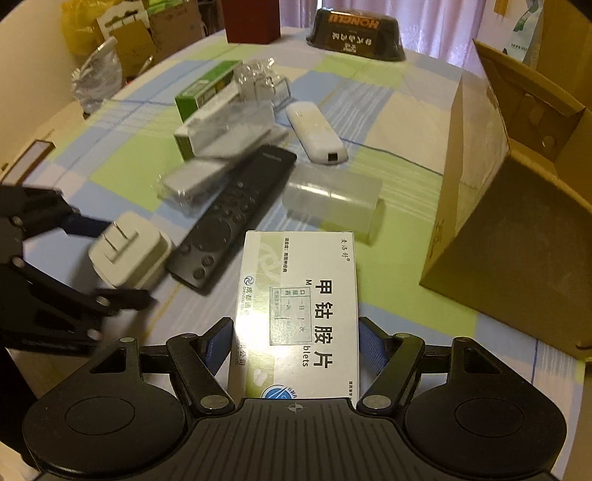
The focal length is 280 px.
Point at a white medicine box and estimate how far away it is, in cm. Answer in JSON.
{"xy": [300, 306], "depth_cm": 13.1}
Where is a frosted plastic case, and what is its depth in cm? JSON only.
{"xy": [332, 202], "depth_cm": 21.0}
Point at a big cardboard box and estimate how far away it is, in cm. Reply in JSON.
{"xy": [517, 222], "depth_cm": 10.7}
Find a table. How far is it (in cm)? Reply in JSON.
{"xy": [388, 122], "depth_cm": 30.5}
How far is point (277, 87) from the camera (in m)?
0.297
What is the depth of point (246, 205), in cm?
21.6
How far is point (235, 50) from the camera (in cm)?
45.5
